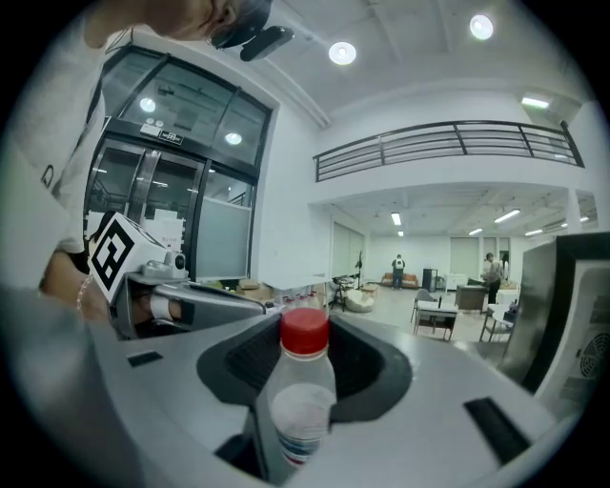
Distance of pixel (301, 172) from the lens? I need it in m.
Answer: Approximately 3.061 meters.
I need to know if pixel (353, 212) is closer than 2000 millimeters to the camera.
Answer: No.
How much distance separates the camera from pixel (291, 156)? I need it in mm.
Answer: Approximately 2796 millimeters.
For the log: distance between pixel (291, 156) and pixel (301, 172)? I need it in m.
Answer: Approximately 0.432 meters.
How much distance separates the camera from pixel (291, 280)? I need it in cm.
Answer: Approximately 240.5 centimeters.
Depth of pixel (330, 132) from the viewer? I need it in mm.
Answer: Approximately 3249 millimeters.
